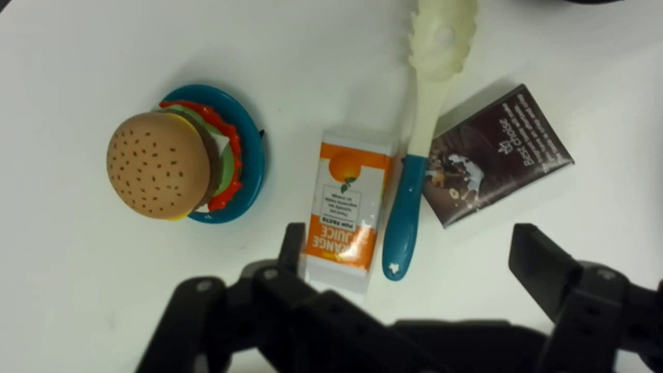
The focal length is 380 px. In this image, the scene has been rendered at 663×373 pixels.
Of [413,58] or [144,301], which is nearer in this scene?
[413,58]

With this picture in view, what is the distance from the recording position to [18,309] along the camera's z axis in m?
0.386

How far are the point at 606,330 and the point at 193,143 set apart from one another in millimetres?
201

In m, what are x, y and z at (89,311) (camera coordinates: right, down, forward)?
(-0.227, 0.116, 0.354)

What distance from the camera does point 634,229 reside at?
0.690 feet

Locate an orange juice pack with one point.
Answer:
[344, 207]

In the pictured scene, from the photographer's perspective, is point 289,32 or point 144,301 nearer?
point 289,32

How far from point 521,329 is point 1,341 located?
52.4 centimetres

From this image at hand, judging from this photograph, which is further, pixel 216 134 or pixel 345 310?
pixel 216 134

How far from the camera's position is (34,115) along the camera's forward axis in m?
0.320

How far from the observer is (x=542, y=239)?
137 millimetres

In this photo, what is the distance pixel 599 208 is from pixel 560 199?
2.0 centimetres

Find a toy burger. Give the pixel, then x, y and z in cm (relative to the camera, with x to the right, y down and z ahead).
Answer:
(158,166), at (-9.8, -1.2, 21.2)

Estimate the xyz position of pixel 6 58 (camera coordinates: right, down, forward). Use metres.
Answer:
(-0.271, -0.107, 0.316)

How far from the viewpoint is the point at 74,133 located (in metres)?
0.311

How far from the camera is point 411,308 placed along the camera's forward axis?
10.21 inches

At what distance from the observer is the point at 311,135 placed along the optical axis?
0.822 ft

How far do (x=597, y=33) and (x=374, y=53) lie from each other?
115 mm

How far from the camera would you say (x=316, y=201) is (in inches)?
8.23
